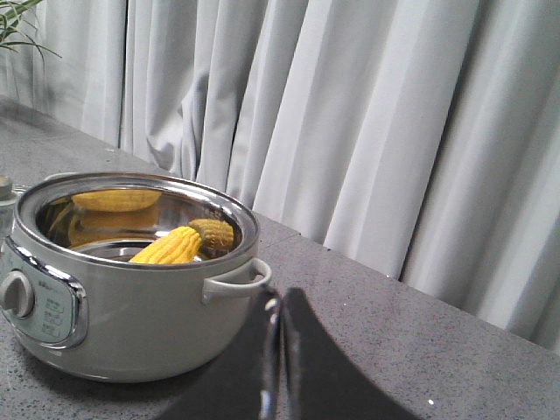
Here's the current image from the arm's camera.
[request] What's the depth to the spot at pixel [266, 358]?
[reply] 7.9 centimeters
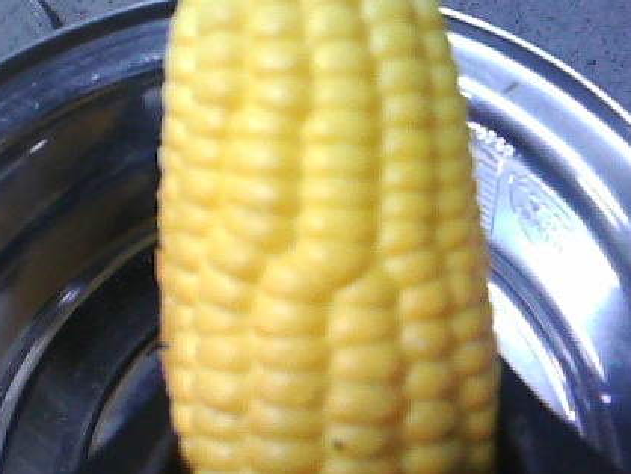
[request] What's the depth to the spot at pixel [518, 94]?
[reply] 18.8 centimeters
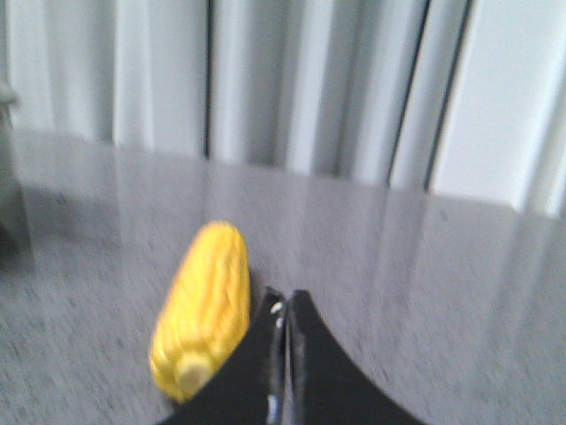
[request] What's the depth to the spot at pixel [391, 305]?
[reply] 34.7 centimeters
